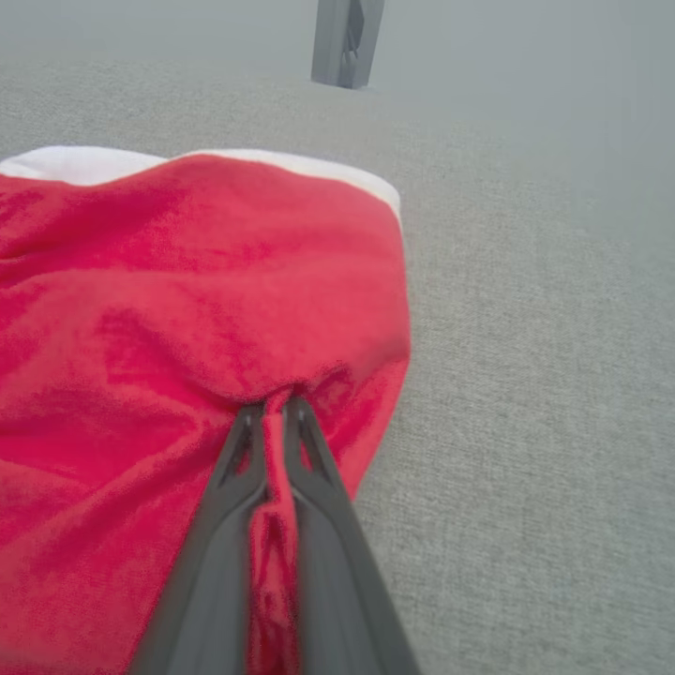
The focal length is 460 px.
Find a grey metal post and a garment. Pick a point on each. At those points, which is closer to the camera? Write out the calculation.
Grey metal post: pixel (352, 57), depth ~ 54.1 cm
Garment: pixel (123, 292), depth ~ 13.6 cm
Compare the depths: 13.6 < 54.1
Closer to the camera: garment
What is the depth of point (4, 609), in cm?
10.9
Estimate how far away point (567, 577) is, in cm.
12.5
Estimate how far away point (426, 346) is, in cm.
16.4
